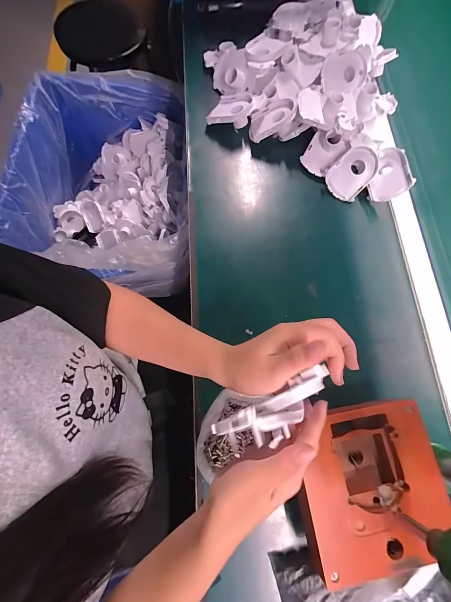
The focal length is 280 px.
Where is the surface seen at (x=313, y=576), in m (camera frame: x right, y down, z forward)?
(0.096, 0.299, 0.303)

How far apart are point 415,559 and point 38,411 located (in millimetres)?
382

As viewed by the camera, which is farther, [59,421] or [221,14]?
[221,14]

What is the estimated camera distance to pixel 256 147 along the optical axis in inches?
19.98

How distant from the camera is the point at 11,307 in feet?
0.701

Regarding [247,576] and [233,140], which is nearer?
[247,576]

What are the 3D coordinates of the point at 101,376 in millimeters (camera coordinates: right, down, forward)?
(-126, 77, 283)

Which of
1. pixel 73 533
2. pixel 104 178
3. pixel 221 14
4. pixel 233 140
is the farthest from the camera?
pixel 104 178

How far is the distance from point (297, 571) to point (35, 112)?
3.189ft

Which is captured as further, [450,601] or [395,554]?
[450,601]

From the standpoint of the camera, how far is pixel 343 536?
0.922ft

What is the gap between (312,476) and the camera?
296mm

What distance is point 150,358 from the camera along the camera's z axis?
33.3 centimetres

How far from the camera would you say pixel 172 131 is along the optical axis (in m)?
0.733

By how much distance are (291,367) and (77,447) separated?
0.673 feet

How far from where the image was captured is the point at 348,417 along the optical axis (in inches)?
12.31

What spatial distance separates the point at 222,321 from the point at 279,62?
18.11 inches

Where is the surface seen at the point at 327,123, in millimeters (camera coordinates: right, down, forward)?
(169, -294, 461)

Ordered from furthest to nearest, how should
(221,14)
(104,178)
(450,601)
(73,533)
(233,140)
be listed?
(104,178) > (221,14) > (233,140) > (450,601) > (73,533)

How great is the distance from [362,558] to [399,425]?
13.5cm

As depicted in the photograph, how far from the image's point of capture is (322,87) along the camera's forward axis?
1.612ft

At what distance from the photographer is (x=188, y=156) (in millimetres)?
487

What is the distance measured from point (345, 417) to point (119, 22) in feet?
4.393
